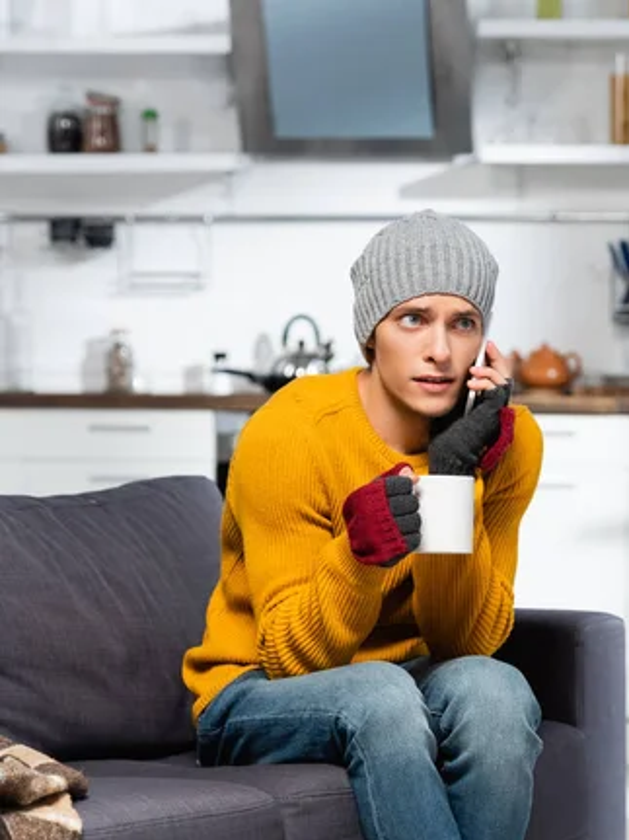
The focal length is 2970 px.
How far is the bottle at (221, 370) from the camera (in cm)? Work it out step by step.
Endpoints: (218, 351), (222, 395)
True size ~ 12.7 cm
Size in the image = sqrt((222 - 218)**2 + (395 - 351)**2) = 44 px
Distance from the camera = focal length * true size / size in the image = 2970 * 12.7 / 44 = 857.2 cm
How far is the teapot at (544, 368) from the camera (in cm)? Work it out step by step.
Endpoints: (514, 367), (581, 367)
True size ~ 18.2 cm
Size in the image = 581 - 514 = 67 px
Distance from the camera = focal length * true size / size in the image = 2970 * 18.2 / 67 = 806.8 cm
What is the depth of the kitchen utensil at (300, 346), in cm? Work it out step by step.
Endpoints: (301, 313), (301, 376)
True size ~ 17.2 cm
Size in the image = 376 - 313 = 63 px
Distance from the camera = focal length * true size / size in the image = 2970 * 17.2 / 63 = 810.9 cm
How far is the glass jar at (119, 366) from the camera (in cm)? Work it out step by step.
Endpoints: (119, 330), (119, 394)
True size ~ 18.1 cm
Size in the image = 394 - 330 = 64 px
Distance from the camera = focal length * true size / size in the image = 2970 * 18.1 / 64 = 840.0 cm
